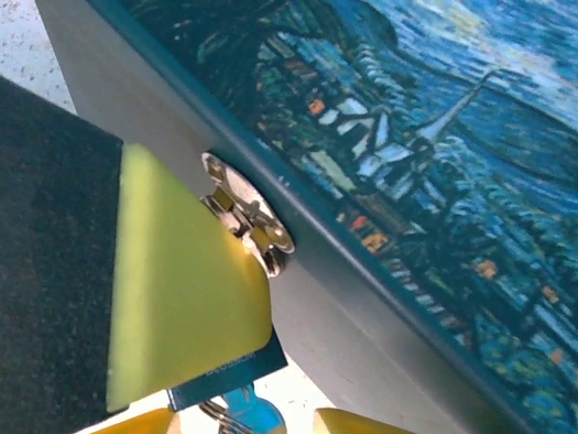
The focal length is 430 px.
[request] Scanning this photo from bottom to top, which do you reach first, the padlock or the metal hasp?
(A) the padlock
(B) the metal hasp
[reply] A
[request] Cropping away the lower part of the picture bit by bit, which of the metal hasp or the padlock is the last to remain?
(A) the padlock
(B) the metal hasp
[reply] B
